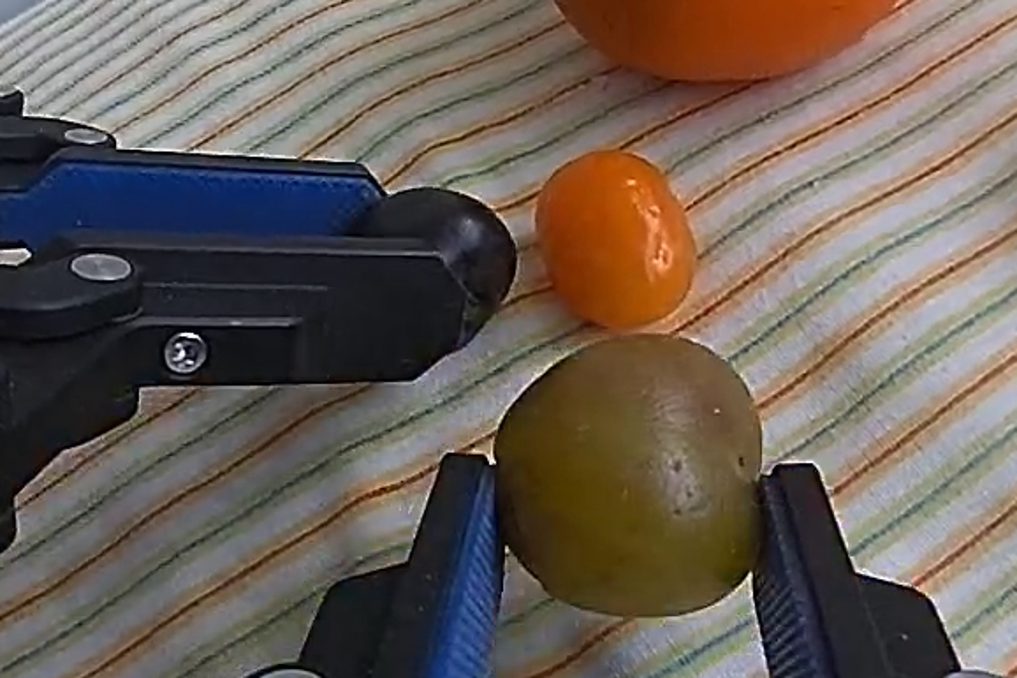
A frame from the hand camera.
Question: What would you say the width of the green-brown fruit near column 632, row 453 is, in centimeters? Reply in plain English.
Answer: A gripper closing on the green-brown fruit near column 632, row 453 needs an opening of about 2.8 cm.

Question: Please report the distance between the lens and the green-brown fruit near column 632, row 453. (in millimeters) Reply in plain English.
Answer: Measured from the camera, the green-brown fruit near column 632, row 453 is 105 mm away.

